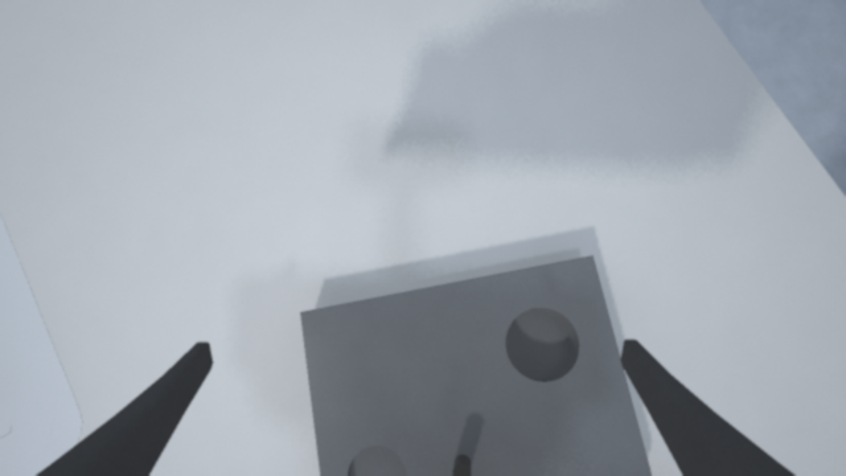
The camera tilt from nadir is 14°.
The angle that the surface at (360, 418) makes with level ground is 0°.
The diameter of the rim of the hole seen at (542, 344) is 1.1 inches.
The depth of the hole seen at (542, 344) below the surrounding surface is 0.7 inches.
